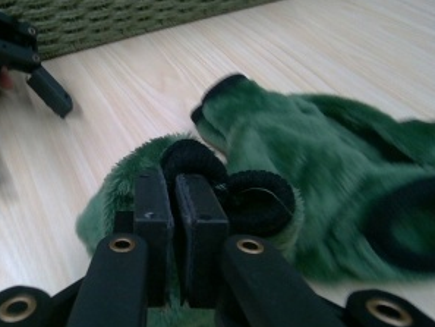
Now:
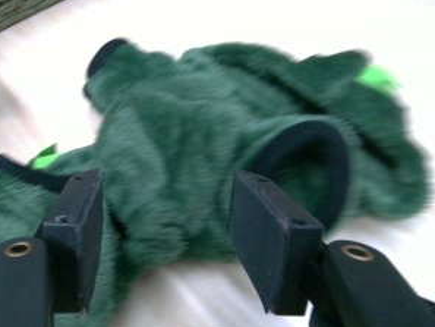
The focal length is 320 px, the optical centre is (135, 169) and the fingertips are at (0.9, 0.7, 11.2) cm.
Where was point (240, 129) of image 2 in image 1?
[366, 169]
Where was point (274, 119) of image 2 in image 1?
[390, 166]
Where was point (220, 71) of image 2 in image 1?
[323, 117]
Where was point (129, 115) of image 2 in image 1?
[256, 139]
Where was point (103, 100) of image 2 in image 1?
[223, 122]
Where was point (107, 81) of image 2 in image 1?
[230, 106]
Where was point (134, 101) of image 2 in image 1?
[259, 129]
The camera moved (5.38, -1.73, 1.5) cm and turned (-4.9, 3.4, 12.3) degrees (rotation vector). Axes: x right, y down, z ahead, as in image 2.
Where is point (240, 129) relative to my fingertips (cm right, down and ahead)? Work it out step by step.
In image 1: (366, 169)
Lens distortion: small
Corrected for the turn = (366, 169) rotated by (4.9, -3.4, -12.3) degrees = (333, 96)
Parallax in x = 333 − 240 = 93 px
Pixels from centre = 333 − 135 = 198 px
Depth = (focal length × move right − pixels from centre × move ahead) ÷ parallax = (320 × 5.38 − 198 × 1.5) ÷ 93 = (1721.6 − 297) ÷ 93 = 1424.6 ÷ 93 = 15.3 cm
Right of the camera = (x − centre x) × depth ÷ focal length = (240 − 135) × 15.3 ÷ 320 = 5.0 cm
Down from the camera = (y − centre y) × depth ÷ focal length = (129 − 169) × 15.3 ÷ 320 = -1.9 cm
From the fingertips = (right, down, depth) − fingertips = (5.0, -1.9, 15.3) − (0.9, 0.7, 11.2) = (4.1, -2.6, 4.1) cm
Between the fingers? no
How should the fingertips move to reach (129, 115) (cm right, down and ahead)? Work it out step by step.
In image 1: (256, 139)
Lens distortion: small
Corrected for the turn = (256, 139) rotated by (4.9, -3.4, -12.3) degrees = (225, 89)
Parallax in x = 225 − 129 = 96 px
Pixels from centre = 225 − 135 = 90 px
Depth = (focal length × move right − pixels from centre × move ahead) ÷ parallax = (320 × 5.38 − 90 × 1.5) ÷ 96 = (1721.6 − 135) ÷ 96 = 1586.6 ÷ 96 = 16.5 cm
Right of the camera = (x − centre x) × depth ÷ focal length = (129 − 135) × 16.5 ÷ 320 = -0.3 cm
Down from the camera = (y − centre y) × depth ÷ focal length = (115 − 169) × 16.5 ÷ 320 = -2.8 cm
From the fingertips = (right, down, depth) − fingertips = (-0.3, -2.8, 16.5) − (0.9, 0.7, 11.2) = (-1.2, -3.5, 5.3) cm
Between the fingers? no
